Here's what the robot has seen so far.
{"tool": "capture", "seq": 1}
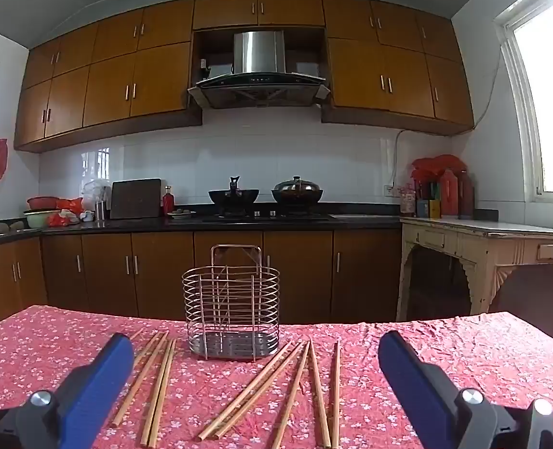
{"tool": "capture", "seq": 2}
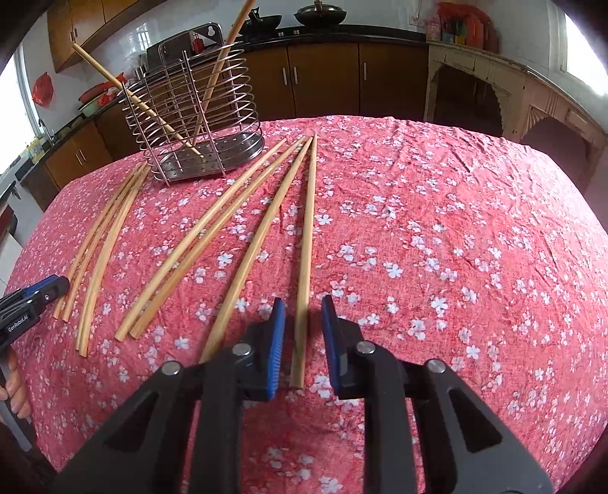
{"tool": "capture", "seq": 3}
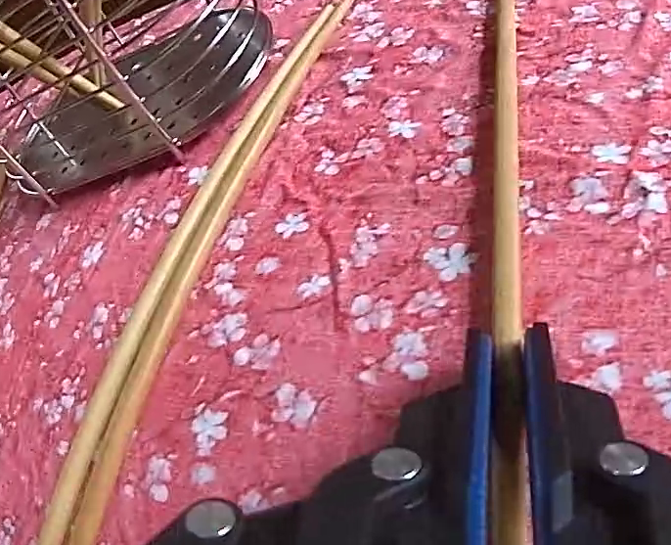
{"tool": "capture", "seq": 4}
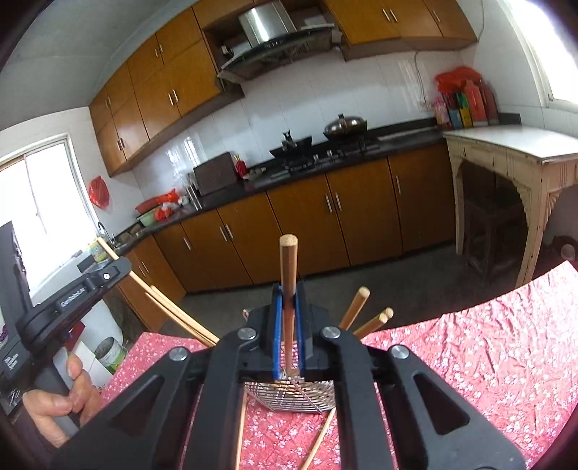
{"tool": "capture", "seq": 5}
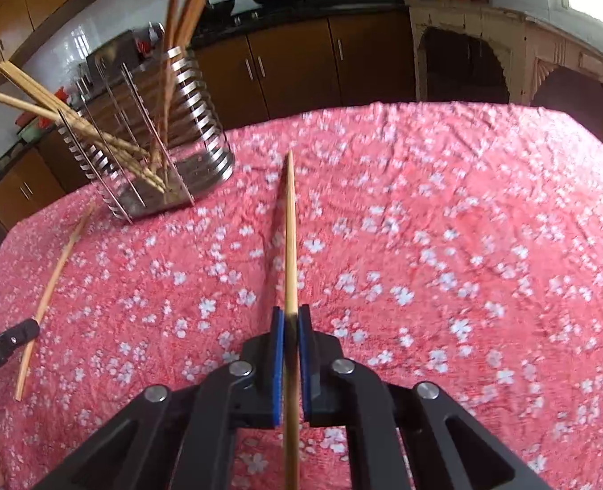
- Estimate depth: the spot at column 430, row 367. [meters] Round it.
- Roughly 0.1 m from the viewpoint.
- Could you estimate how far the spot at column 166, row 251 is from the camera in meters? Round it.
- 0.2 m from the camera.
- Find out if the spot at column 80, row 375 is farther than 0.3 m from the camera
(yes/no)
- no
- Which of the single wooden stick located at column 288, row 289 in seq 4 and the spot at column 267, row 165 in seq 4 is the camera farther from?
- It would be the spot at column 267, row 165 in seq 4.
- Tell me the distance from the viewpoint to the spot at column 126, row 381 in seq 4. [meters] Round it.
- The camera is 0.4 m from the spot at column 126, row 381 in seq 4.
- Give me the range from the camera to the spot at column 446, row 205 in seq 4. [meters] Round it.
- Close to 1.1 m.
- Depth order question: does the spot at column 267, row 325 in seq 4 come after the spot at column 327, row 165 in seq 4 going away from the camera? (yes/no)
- no
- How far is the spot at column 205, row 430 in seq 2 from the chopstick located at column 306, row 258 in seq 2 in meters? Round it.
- roughly 0.1 m
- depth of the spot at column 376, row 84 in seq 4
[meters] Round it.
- Around 1.3 m.
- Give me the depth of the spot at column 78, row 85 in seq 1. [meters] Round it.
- Looks like 1.7 m.
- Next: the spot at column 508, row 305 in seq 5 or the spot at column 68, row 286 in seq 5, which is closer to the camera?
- The spot at column 508, row 305 in seq 5.
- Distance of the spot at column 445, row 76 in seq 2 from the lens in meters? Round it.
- 0.8 m.
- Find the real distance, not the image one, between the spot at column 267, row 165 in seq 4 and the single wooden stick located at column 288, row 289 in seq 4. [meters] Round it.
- That's roughly 1.8 m.
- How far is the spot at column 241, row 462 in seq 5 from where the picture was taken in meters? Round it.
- Approximately 0.1 m.
